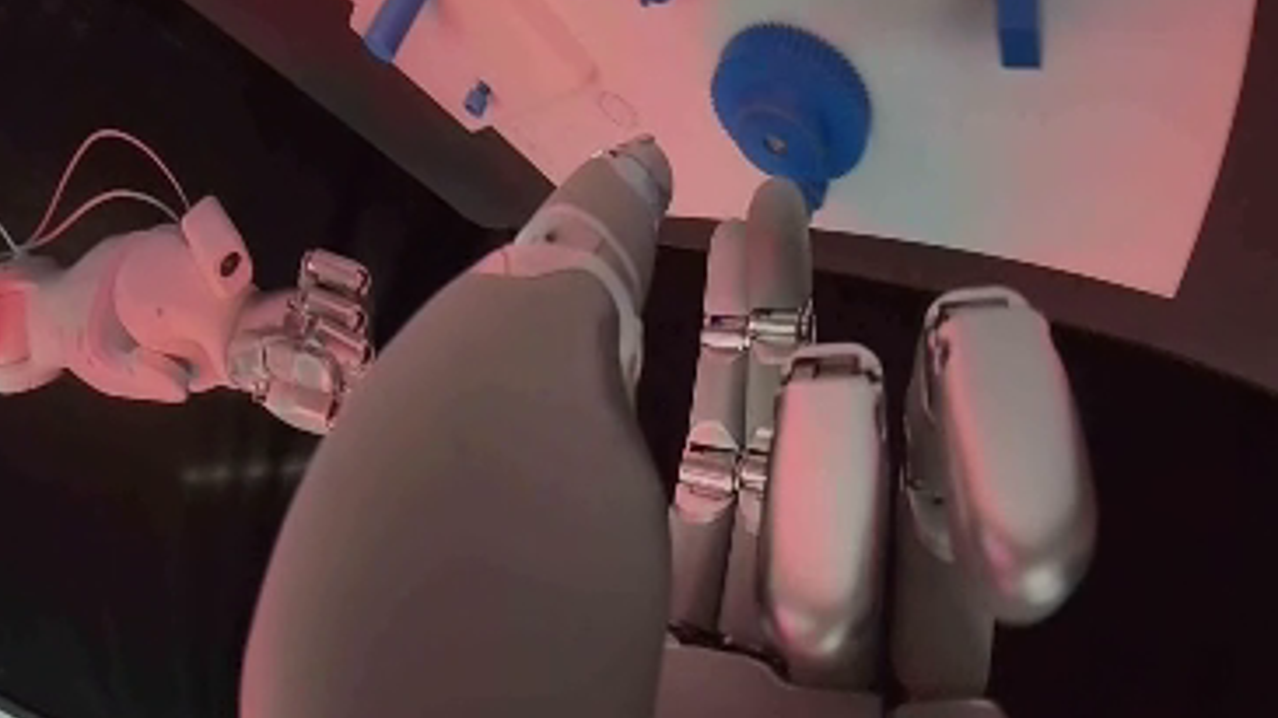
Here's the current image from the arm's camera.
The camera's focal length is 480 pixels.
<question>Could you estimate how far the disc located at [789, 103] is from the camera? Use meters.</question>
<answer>0.156 m</answer>
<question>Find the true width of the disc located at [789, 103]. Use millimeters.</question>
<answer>60 mm</answer>
